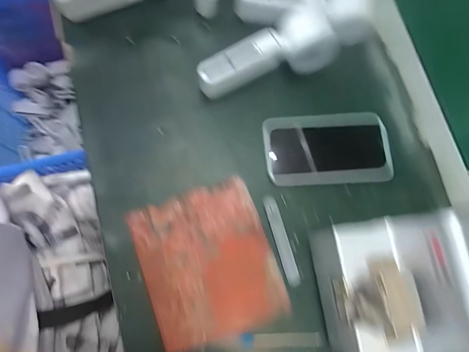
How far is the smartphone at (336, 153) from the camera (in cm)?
38.0
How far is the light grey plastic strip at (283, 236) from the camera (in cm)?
36.4
